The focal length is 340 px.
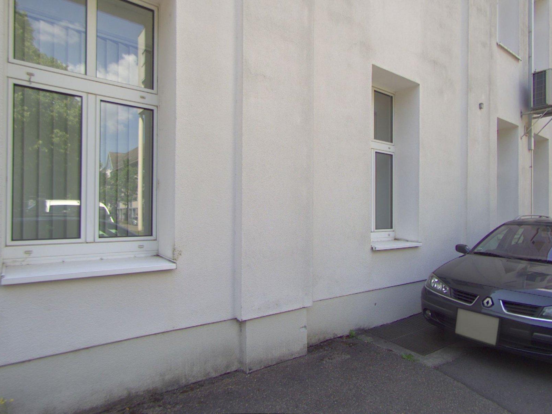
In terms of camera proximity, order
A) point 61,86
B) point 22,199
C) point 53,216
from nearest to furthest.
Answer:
point 61,86, point 22,199, point 53,216

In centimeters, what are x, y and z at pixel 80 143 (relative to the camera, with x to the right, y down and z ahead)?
(-158, -50, 269)

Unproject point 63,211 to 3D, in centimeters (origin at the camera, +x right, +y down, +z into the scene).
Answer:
(-195, 4, 302)

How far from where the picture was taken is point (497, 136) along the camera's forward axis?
25.7 feet

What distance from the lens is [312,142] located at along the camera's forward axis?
3772 mm

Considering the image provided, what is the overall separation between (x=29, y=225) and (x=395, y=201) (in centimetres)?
472

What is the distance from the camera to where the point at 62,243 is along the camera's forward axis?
2.61 m

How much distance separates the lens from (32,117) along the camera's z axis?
9.51 ft

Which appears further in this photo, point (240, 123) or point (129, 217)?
point (129, 217)

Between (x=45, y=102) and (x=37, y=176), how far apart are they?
0.65 metres

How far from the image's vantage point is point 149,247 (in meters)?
3.06

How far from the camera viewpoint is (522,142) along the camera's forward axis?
7.96m

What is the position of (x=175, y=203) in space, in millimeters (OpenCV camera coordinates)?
(-835, -29, 2802)

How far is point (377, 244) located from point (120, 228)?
3.45 m

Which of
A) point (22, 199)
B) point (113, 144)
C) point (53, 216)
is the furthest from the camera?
point (113, 144)

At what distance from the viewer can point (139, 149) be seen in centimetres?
316

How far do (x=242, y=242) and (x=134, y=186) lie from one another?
4.31 ft

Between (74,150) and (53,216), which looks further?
(53,216)

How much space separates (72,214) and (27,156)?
72 centimetres

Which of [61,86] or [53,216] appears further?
[53,216]

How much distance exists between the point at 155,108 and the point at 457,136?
509 cm

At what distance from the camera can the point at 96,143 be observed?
10.5 feet

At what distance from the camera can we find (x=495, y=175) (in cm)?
785
